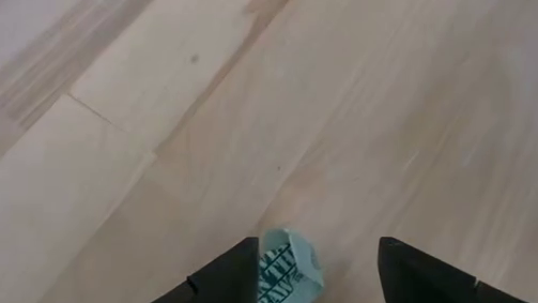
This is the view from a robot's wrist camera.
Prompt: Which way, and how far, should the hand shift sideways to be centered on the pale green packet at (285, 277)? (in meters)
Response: 0.010 meters to the left

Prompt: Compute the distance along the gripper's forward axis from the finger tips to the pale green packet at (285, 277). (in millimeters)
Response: 10 millimeters

